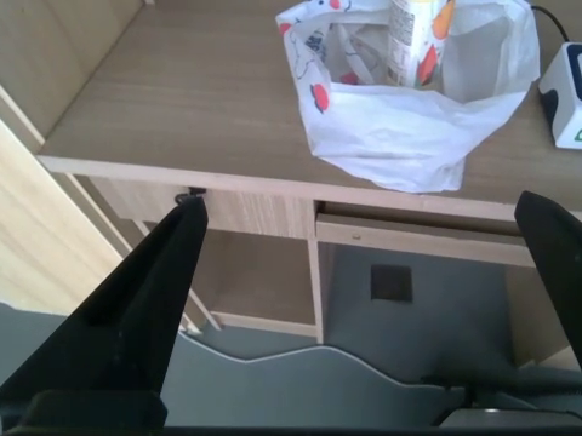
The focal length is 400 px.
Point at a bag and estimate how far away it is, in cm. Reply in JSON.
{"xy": [408, 103], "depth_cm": 37.5}
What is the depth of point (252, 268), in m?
1.038
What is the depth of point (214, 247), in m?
0.958
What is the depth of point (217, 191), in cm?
49.4
